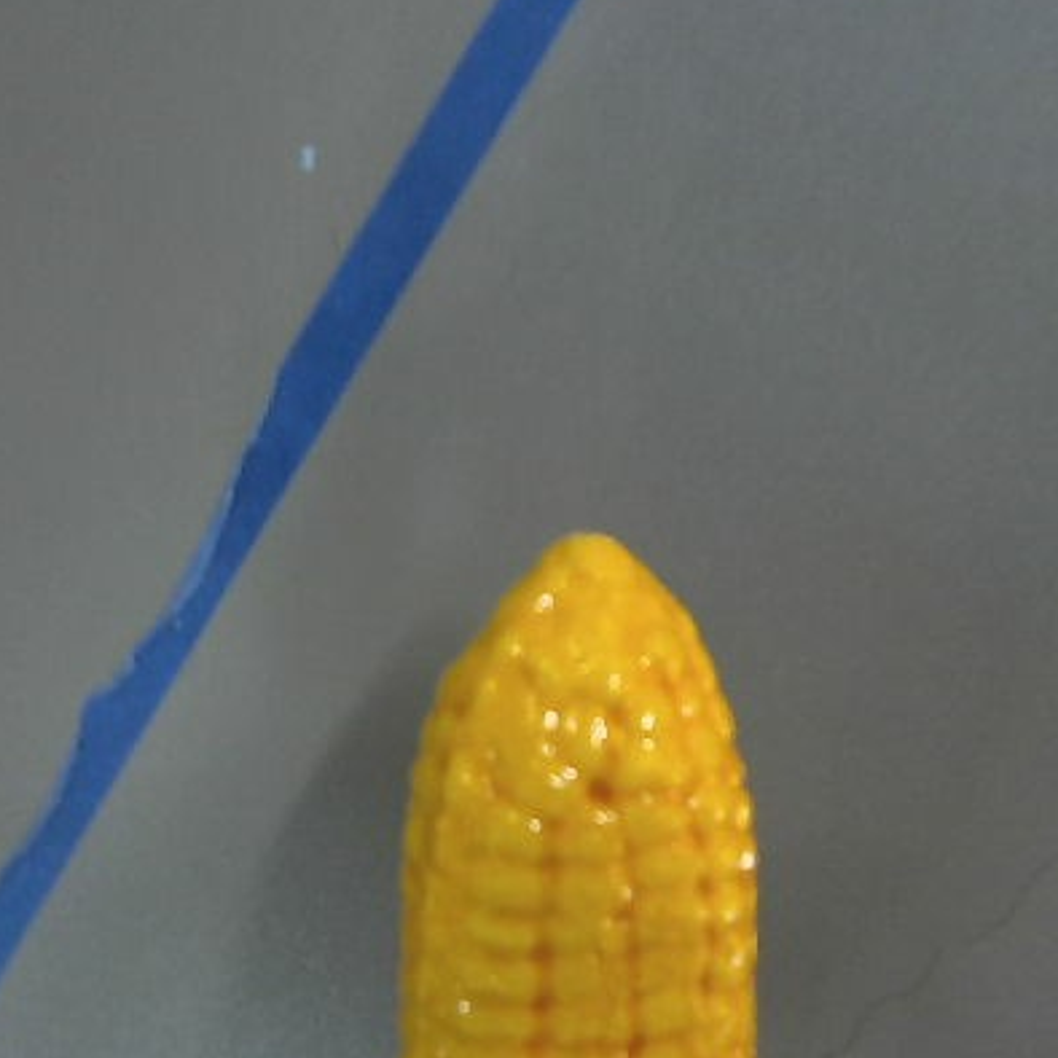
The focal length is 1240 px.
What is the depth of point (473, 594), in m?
0.186
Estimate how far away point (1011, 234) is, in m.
0.175
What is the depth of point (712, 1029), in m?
0.127
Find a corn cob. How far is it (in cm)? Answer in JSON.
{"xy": [578, 849], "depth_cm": 12.7}
